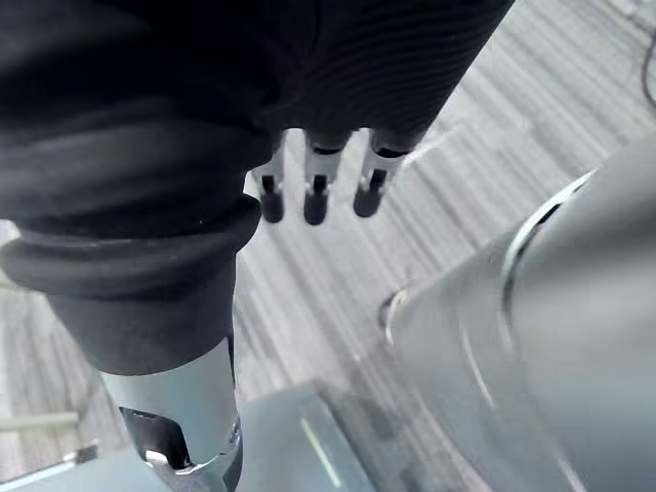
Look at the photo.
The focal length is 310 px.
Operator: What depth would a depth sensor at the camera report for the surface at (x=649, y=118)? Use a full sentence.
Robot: The camera sees the surface at (x=649, y=118) at a depth of 562 millimeters.
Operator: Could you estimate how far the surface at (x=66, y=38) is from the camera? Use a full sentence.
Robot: The camera is separated from the surface at (x=66, y=38) by 31 millimeters.
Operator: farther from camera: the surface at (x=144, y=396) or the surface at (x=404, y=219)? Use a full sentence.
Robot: Checking the surface at (x=144, y=396) against the surface at (x=404, y=219), the farther from the camera turns out to be the surface at (x=404, y=219).
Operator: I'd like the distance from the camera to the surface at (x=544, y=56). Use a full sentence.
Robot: The z-distance from the camera to the surface at (x=544, y=56) is 637 millimeters.
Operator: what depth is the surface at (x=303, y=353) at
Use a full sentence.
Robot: The z-distance from the camera to the surface at (x=303, y=353) is 540 millimeters.
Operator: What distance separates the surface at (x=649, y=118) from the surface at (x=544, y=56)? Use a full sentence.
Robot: The real-world distance between the surface at (x=649, y=118) and the surface at (x=544, y=56) is approximately 228 millimeters.
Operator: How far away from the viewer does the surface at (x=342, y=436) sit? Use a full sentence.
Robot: Relative to the camera, the surface at (x=342, y=436) sits at a depth of 452 millimeters.
